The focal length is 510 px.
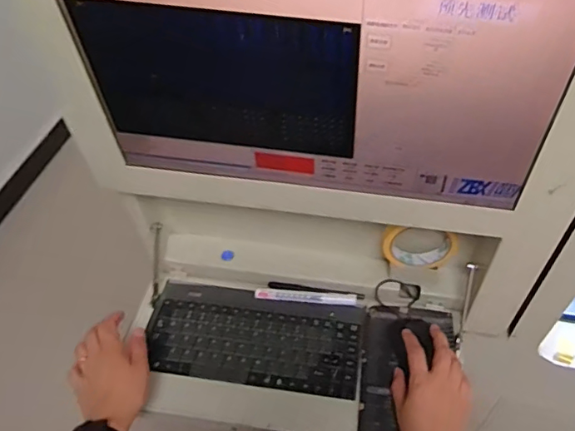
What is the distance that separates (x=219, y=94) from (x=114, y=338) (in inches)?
12.69

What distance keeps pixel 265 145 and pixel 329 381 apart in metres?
0.318

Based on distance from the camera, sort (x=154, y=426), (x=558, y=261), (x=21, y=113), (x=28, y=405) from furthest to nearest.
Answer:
1. (x=28, y=405)
2. (x=21, y=113)
3. (x=154, y=426)
4. (x=558, y=261)

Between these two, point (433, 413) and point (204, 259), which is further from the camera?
point (204, 259)

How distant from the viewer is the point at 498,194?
1.590 feet

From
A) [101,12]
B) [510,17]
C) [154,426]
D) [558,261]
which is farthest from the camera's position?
[154,426]

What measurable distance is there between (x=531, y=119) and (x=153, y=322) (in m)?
0.533

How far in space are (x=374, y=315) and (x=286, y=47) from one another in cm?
41.0

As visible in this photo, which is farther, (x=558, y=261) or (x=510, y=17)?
(x=558, y=261)

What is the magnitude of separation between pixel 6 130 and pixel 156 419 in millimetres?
985

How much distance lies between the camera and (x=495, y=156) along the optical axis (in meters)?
0.447

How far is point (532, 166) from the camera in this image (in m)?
0.448

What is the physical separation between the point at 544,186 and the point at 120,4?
40.3 cm

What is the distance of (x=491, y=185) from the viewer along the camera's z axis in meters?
0.480

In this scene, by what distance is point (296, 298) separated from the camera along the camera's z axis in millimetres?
712

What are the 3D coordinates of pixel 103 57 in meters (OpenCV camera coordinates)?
(-0.156, -0.135, 0.457)

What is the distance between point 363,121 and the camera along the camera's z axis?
45.3 cm

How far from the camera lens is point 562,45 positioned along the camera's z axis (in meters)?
0.355

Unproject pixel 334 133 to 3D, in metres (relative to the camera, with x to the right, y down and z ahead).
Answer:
(0.045, -0.076, 0.471)

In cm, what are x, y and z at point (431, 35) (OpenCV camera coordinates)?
(10.9, -13.6, 37.5)

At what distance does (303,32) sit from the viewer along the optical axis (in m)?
0.398

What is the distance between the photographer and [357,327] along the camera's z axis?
68.8 cm

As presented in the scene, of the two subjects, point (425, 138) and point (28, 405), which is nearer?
point (425, 138)
